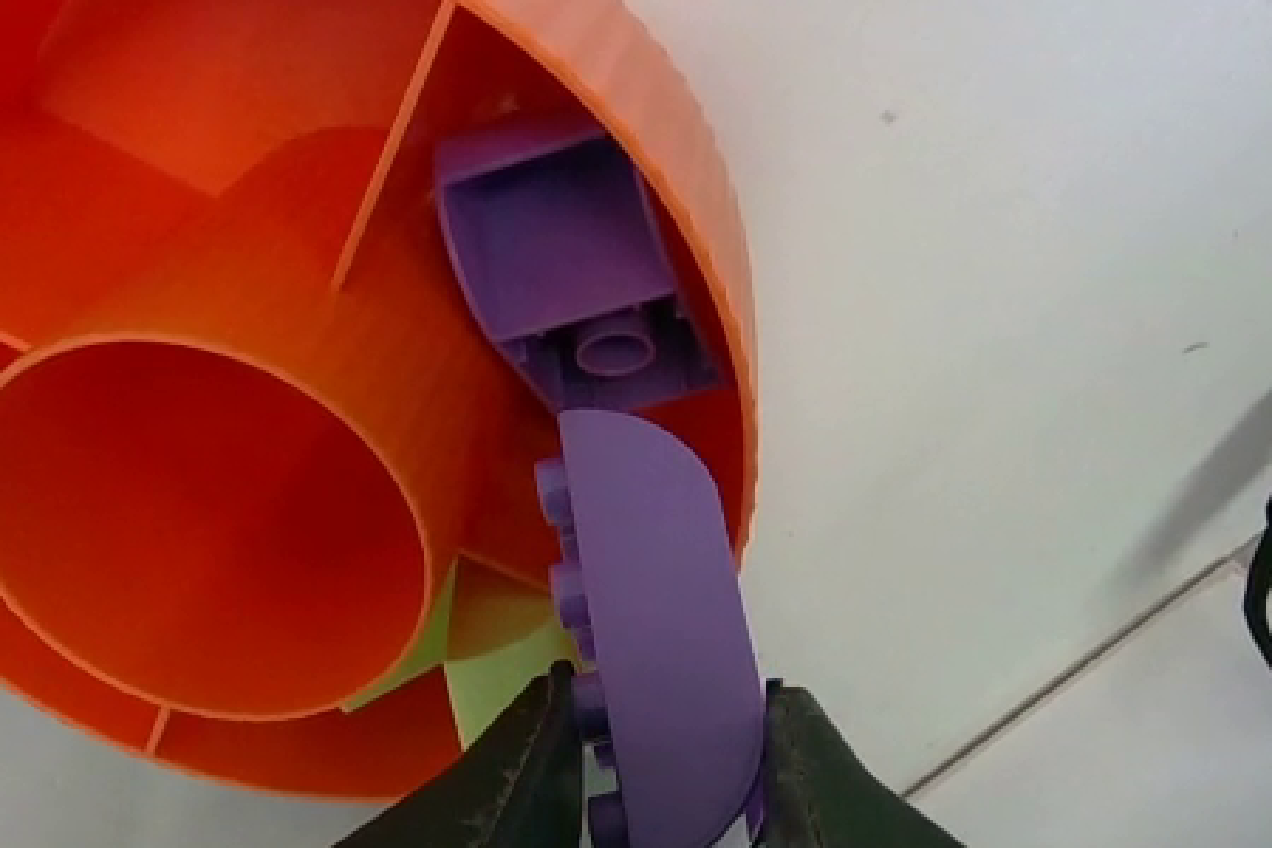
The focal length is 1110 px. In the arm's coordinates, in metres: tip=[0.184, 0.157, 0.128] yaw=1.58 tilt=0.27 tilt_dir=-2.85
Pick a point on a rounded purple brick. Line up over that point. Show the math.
Rounded purple brick: pixel (654, 575)
Spot straight below the gripper: (678, 710)
Gap right in the image ≈ -0.003 m
Gap up in the image ≈ 0.020 m
Image right, in the arm's axes = (cos(yaw), sin(yaw)) = (cos(1.58), sin(1.58)) = (-0.009, 1.000)
Image up, in the arm's axes = (-sin(yaw), cos(yaw)) = (-1.000, -0.009)
Move = gap right * image right + gap up * image up = -0.003 * (-0.009, 1.000) + 0.020 * (-1.000, -0.009) = (-0.020, -0.003) m
Target = tip + move = (0.184, 0.157) + (-0.020, -0.003) = (0.164, 0.154) m
Length of the move = sqrt((-0.020)^2 + (-0.003)^2) = 0.02022 m
Lined up before the move (within 0.02 m)? 0.02022 >= 0.02, so no
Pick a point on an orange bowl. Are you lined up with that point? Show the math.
Orange bowl: pixel (676, 162)
Spot straight below the gripper: (678, 710)
Gap right in the image ≈ -0.002 m
Gap up in the image ≈ 0.060 m
Image right, in the arm's axes = (cos(yaw), sin(yaw)) = (cos(1.58), sin(1.58)) = (-0.009, 1.000)
Image up, in the arm's axes = (-sin(yaw), cos(yaw)) = (-1.000, -0.009)
Move = gap right * image right + gap up * image up = -0.002 * (-0.009, 1.000) + 0.060 * (-1.000, -0.009) = (-0.060, -0.003) m
Target = tip + move = (0.184, 0.157) + (-0.060, -0.003) = (0.124, 0.154) m
Length of the move = sqrt((-0.060)^2 + (-0.003)^2) = 0.060 m
Lined up (within 0.02 m)? 0.060 >= 0.02, so no
